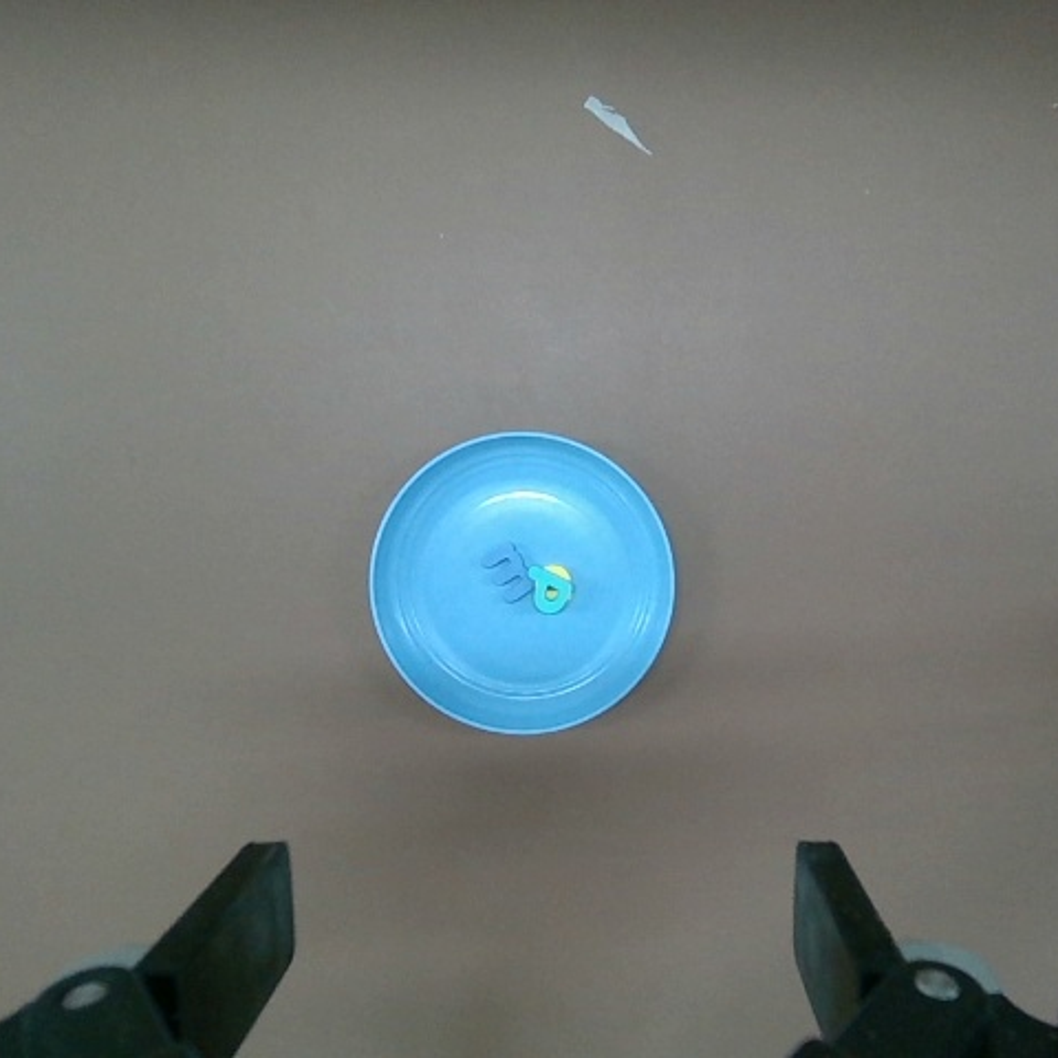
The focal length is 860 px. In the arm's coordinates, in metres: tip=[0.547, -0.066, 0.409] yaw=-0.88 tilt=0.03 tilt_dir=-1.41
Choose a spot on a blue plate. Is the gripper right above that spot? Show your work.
Blue plate: at (521, 578)
Where the gripper would land: (569, 569)
Error right in the image ≈ -0.032 m
Error up in the image ≈ -0.006 m
Image right, in the arm's axes = (cos(yaw), sin(yaw)) = (cos(-0.88), sin(-0.88)) = (0.637, -0.771)
Image up, in the arm's axes = (-sin(yaw), cos(yaw)) = (0.771, 0.637)
Move = error right × image right + error up × image up = -0.032 × (0.637, -0.771) + (-0.006) × (0.771, 0.637) = (-0.025, 0.021) m
Target = tip + move = (0.547, -0.066) + (-0.025, 0.021) = (0.522, -0.045) m
Length of the move = √((-0.025)² + 0.021²) = 0.033 m
Lined up (within 0.02 m)? 0.033 ≥ 0.02, so no
